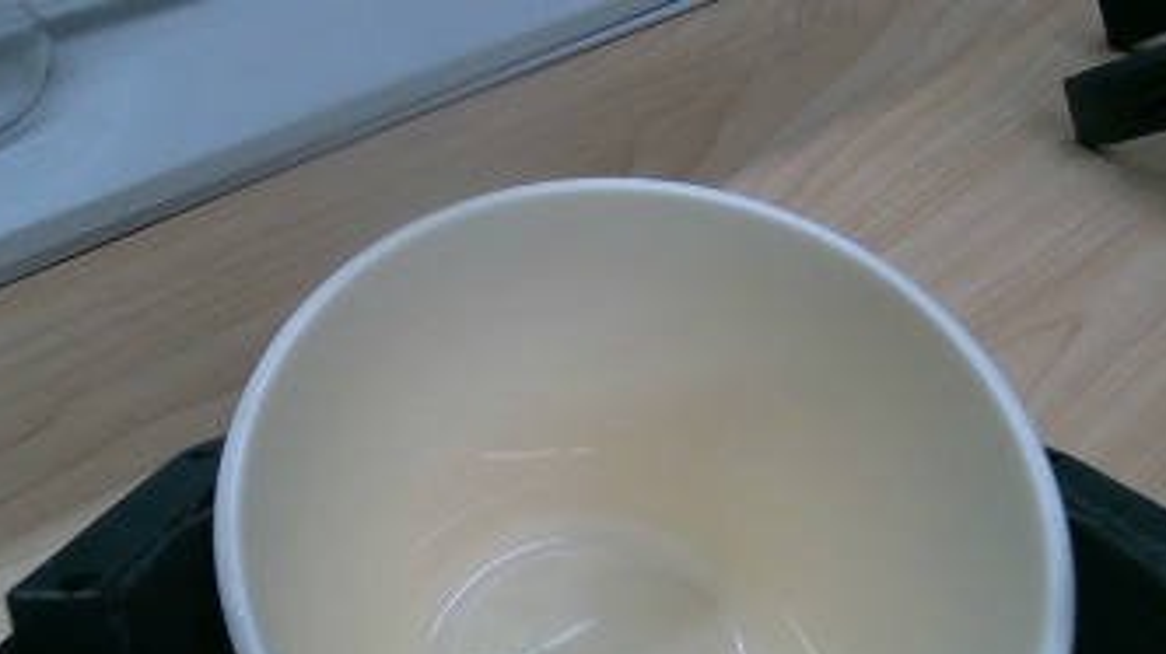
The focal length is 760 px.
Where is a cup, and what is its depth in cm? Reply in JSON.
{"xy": [635, 487], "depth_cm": 12.2}
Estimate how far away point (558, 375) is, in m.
0.10
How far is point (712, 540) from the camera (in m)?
0.12
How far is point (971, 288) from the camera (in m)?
0.21
